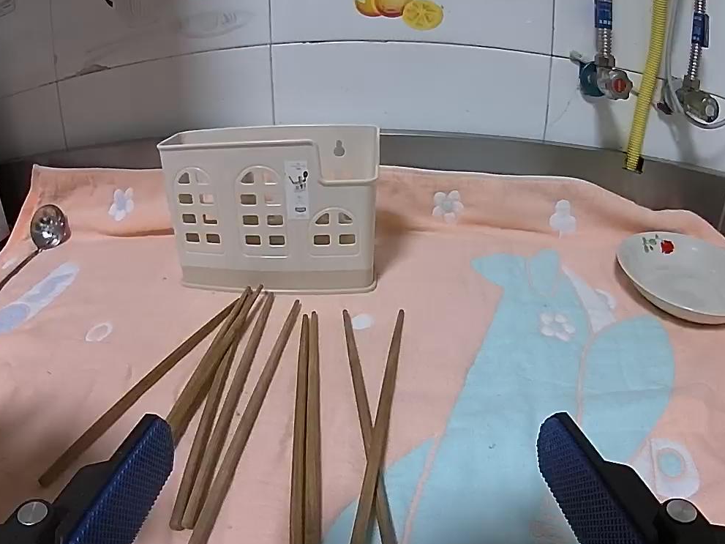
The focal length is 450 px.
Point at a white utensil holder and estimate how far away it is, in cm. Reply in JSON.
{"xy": [277, 208], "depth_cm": 37.5}
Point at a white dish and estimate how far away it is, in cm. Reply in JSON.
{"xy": [688, 277], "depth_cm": 41.5}
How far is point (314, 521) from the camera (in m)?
0.216
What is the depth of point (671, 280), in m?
0.413
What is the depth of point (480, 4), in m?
0.420
